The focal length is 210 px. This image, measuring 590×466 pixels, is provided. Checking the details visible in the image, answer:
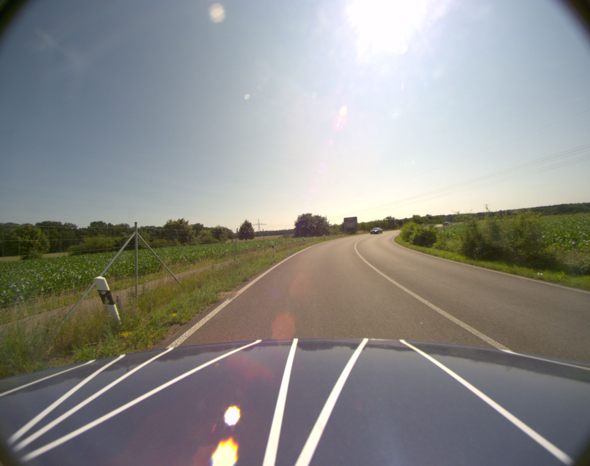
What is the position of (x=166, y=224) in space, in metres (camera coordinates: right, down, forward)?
(-37.08, -3.15, 59.50)

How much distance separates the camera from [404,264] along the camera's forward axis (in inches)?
399

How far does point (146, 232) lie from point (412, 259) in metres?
53.9

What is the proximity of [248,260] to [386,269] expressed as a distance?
685 centimetres

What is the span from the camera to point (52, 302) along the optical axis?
829cm

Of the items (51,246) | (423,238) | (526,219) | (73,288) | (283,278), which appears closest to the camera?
(283,278)

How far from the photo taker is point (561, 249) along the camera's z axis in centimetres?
1048

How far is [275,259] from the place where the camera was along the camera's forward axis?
11.9 metres

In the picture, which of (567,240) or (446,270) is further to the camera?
(567,240)

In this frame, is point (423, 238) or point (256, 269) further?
point (423, 238)

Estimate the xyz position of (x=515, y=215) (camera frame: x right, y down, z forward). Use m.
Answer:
(8.87, -0.79, 8.38)

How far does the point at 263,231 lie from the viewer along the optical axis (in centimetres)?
1458

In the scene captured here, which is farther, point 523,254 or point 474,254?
point 474,254

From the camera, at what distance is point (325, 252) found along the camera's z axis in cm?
1603

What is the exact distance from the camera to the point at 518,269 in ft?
26.3

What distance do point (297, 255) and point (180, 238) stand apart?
148ft

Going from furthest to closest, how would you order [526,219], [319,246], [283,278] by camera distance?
[319,246]
[526,219]
[283,278]

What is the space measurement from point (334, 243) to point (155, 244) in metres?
40.1

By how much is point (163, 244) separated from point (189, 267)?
36468 mm

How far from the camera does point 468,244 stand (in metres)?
11.1

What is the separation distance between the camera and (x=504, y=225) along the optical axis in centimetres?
934

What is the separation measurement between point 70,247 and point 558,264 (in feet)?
196

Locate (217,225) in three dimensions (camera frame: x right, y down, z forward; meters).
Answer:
(-21.52, -2.67, 56.78)
